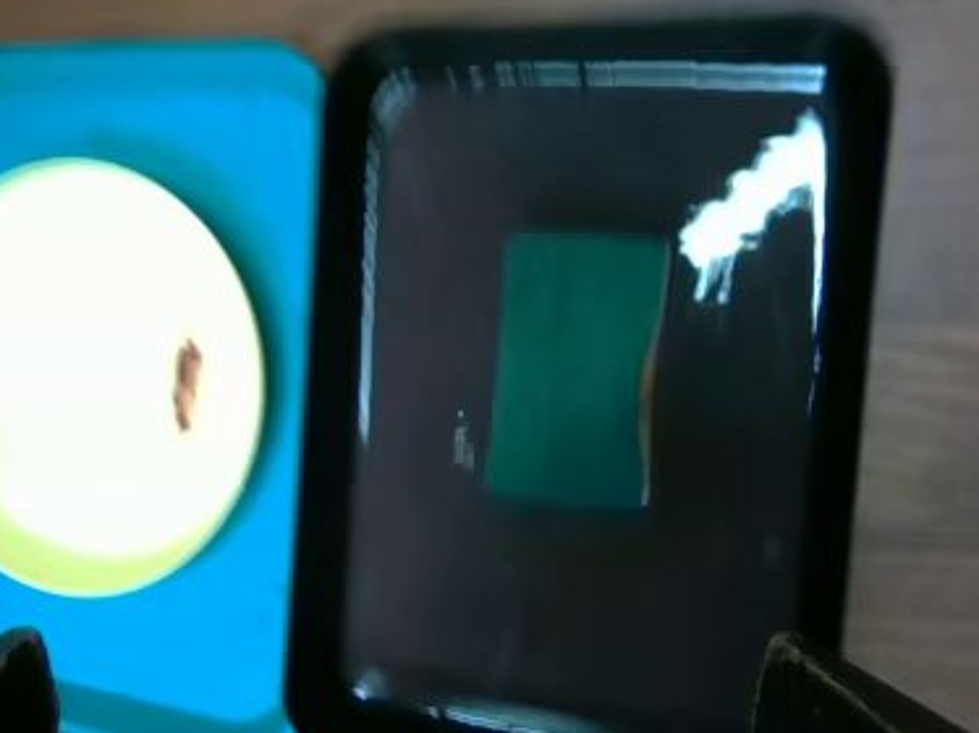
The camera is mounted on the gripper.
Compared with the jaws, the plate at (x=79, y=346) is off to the left.
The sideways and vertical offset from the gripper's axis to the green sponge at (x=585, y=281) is 61 mm right and 22 mm down.
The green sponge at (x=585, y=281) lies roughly 212 mm from the fingertips.
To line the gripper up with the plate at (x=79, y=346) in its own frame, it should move 145 mm left and 78 mm down.
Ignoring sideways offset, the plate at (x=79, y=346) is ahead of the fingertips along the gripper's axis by 275 mm.
